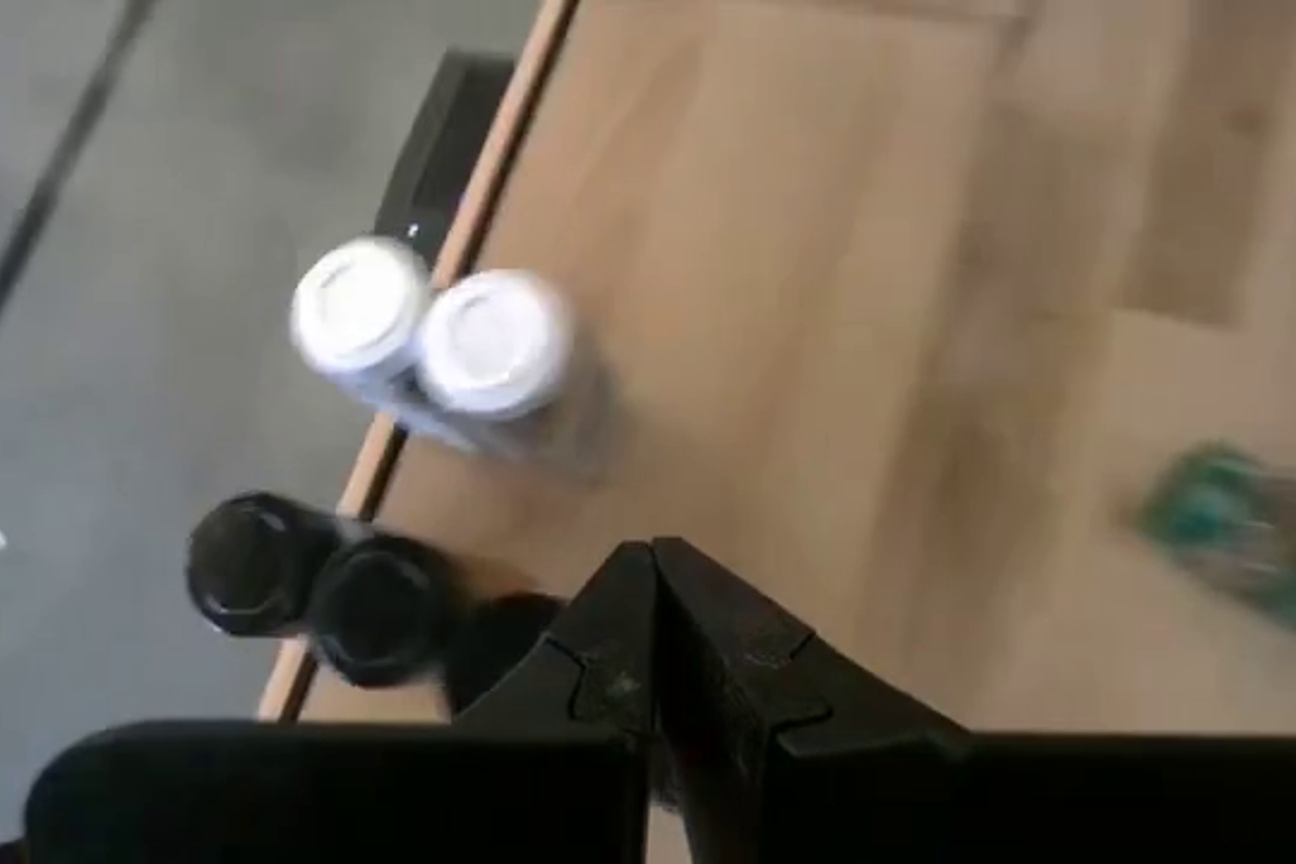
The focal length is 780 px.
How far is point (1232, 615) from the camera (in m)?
0.296
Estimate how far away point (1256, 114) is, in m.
0.338
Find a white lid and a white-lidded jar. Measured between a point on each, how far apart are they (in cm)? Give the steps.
White lid: at (361, 296), depth ≈ 24.1 cm
White-lidded jar: at (510, 370), depth ≈ 22.3 cm
Offset across the image ≈ 5.4 cm
Depth offset = 24.1 - 22.3 = 1.8 cm
Distance = sqrt(offset across the image^2 + depth offset^2) = sqrt(5.4^2 + 1.8^2) = 5.7 cm
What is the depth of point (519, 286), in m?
0.229
